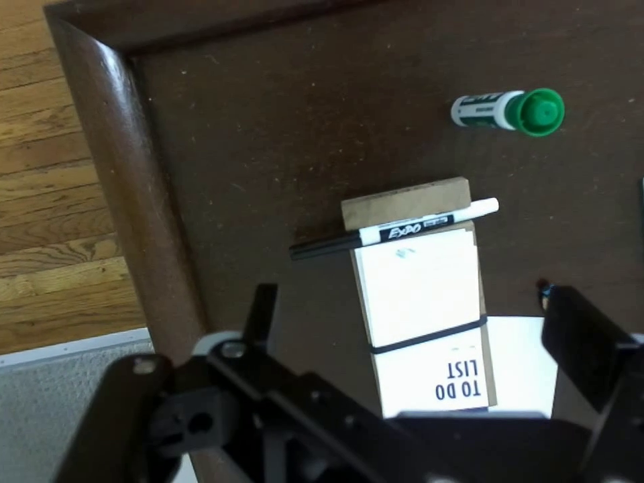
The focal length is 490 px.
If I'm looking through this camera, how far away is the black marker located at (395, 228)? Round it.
0.31 m
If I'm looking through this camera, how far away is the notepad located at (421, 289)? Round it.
0.32 m
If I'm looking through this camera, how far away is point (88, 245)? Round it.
1.05 m
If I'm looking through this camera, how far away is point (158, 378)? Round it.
0.10 m
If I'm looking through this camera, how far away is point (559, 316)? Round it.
0.15 m
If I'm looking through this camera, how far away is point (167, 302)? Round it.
0.33 m
